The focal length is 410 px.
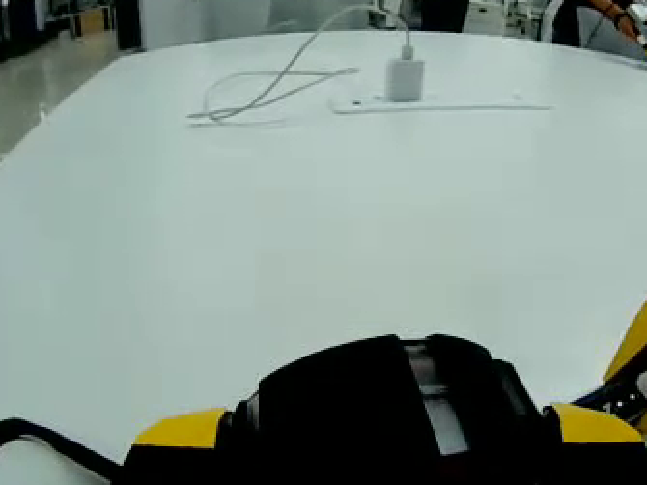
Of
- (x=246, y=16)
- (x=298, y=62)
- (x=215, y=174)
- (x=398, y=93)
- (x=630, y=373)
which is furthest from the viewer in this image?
(x=246, y=16)

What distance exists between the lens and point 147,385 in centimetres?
17.4

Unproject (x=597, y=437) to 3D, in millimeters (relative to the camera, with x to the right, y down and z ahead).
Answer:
(62, 48, 73)

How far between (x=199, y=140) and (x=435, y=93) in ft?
1.005

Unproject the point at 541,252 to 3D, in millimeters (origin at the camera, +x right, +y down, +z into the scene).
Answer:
(140, 7, 238)

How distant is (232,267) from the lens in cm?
24.0

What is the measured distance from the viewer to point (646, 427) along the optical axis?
119mm

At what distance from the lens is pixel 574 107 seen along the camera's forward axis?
48.9 centimetres

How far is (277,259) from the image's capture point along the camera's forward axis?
0.245 m

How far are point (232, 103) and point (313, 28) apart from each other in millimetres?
639

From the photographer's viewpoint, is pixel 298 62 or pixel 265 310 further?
pixel 298 62

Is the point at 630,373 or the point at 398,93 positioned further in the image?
the point at 398,93

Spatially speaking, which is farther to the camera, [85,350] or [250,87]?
[250,87]

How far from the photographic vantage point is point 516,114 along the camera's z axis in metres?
0.446

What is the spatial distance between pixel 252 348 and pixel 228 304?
3.4cm

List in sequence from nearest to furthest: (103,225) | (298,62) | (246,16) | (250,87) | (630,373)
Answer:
1. (630,373)
2. (103,225)
3. (250,87)
4. (298,62)
5. (246,16)

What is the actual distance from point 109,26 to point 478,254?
5505 millimetres

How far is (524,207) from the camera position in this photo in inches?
11.07

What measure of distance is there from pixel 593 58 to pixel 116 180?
1.177 metres

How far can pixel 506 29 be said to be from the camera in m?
4.317

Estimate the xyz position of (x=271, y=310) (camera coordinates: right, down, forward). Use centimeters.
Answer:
(-2.8, 3.5, 21.2)

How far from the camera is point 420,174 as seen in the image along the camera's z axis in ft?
1.059

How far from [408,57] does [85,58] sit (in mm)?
4825
